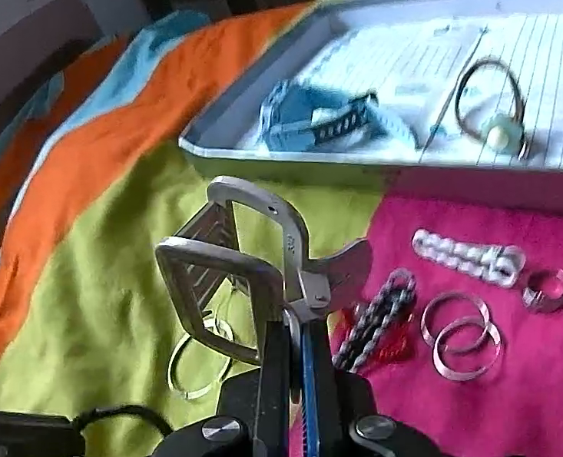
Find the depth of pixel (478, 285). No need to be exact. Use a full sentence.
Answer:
The depth of pixel (478, 285) is 20 cm.
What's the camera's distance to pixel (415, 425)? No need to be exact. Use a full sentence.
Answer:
In this image, the depth of pixel (415, 425) is roughly 17 cm.
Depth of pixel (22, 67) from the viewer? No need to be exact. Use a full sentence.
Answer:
Pixel (22, 67) is at a depth of 99 cm.
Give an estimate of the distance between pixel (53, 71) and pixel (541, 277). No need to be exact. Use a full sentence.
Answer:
Going straight from pixel (53, 71) to pixel (541, 277) covers 119 cm.
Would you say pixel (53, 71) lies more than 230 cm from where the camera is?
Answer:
No
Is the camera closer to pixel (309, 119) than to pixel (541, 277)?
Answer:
No
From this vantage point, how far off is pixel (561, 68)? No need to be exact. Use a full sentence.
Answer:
Relative to the camera, pixel (561, 68) sits at a depth of 27 cm.
